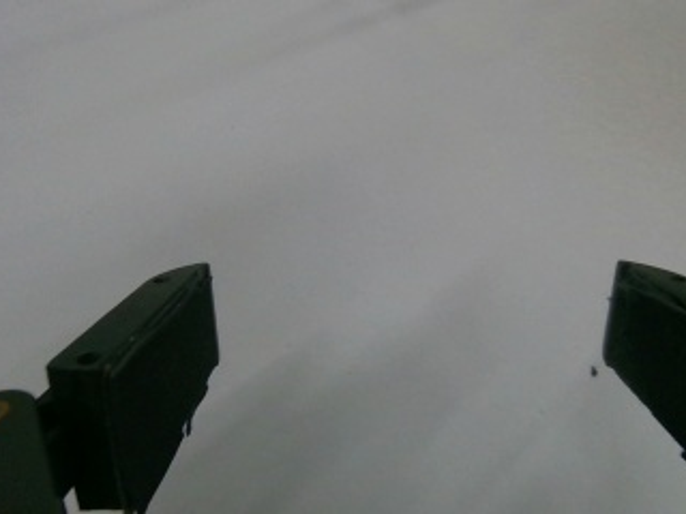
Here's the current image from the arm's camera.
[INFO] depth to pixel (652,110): 20.1 cm
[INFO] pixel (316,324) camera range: 13.9 cm
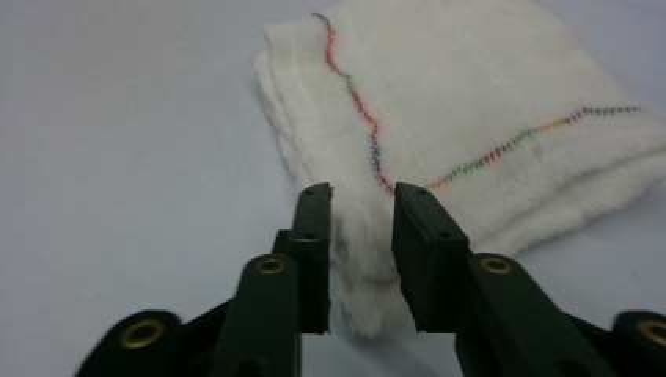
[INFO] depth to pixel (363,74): 15.5 cm
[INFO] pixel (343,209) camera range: 10.5 cm
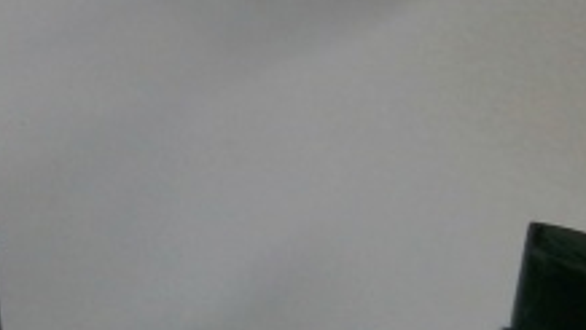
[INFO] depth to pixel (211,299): 15.8 cm
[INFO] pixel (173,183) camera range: 18.2 cm
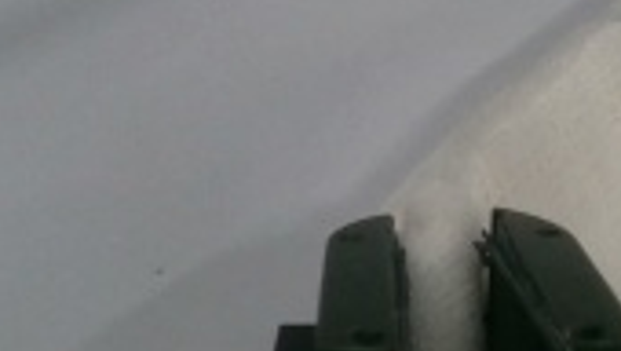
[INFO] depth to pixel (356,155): 13.2 cm
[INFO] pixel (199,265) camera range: 11.9 cm
